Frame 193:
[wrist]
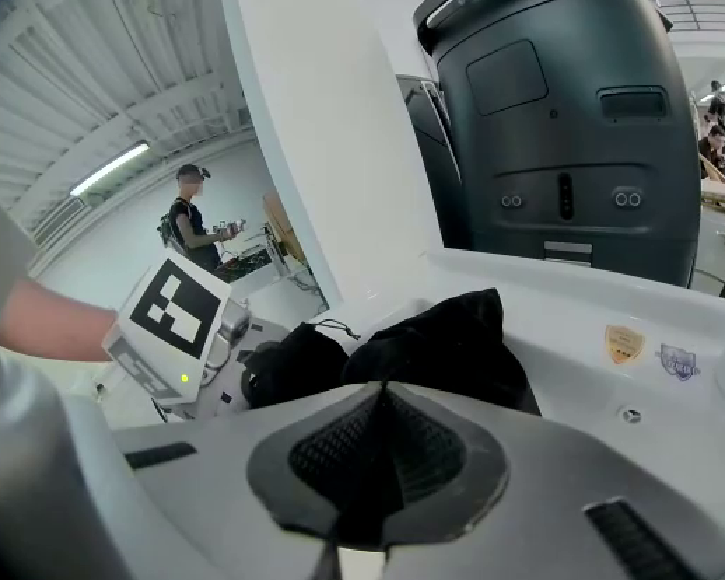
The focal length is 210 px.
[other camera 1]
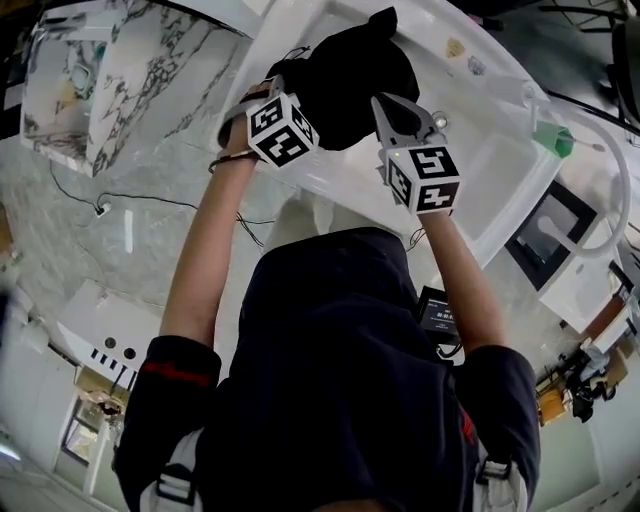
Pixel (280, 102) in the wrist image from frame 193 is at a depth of 226 millimeters.
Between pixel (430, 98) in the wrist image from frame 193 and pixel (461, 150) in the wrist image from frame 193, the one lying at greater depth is pixel (430, 98) in the wrist image from frame 193.
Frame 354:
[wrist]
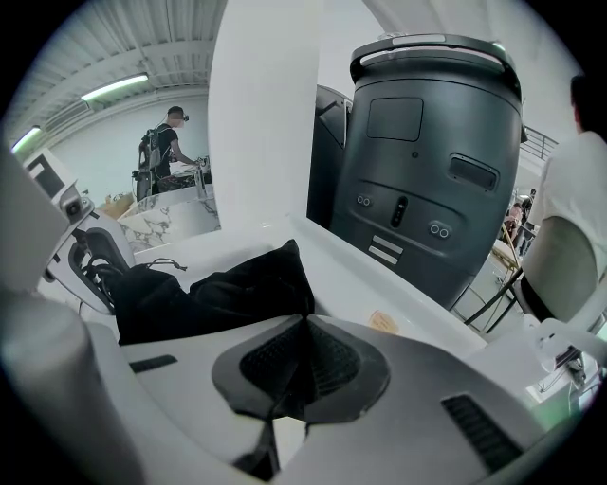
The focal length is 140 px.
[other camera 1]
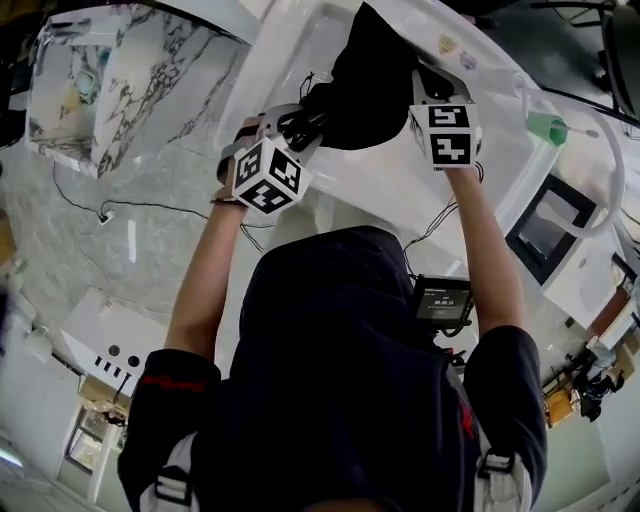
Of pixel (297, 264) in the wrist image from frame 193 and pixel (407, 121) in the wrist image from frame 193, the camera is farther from pixel (297, 264) in the wrist image from frame 193.
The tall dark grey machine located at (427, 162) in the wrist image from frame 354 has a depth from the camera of 256 millimeters.
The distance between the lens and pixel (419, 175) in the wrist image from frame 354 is 281 millimeters.
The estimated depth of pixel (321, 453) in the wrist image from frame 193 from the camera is 69 millimeters.
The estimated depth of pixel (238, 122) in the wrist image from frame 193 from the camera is 2382 millimeters.
